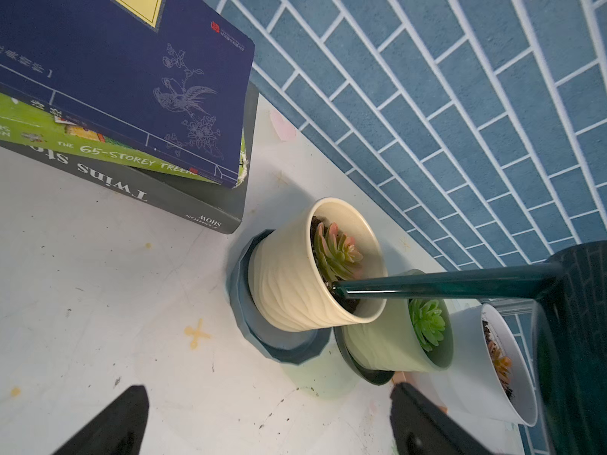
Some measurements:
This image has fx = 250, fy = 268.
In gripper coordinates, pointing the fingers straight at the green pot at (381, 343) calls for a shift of 121 mm right and 125 mm down.
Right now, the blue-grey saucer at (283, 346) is 174 mm from the gripper tips.
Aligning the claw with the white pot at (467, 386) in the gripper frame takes 229 mm right and 180 mm down.
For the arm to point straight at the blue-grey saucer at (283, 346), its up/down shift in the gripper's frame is 119 mm down.
